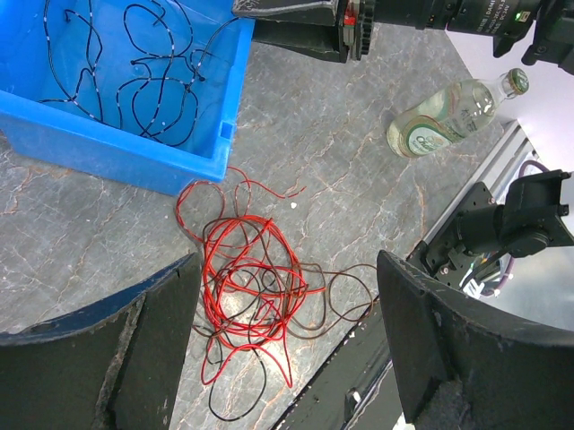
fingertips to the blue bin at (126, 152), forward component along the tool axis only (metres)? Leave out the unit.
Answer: 0.088
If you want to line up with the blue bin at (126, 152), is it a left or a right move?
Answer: left
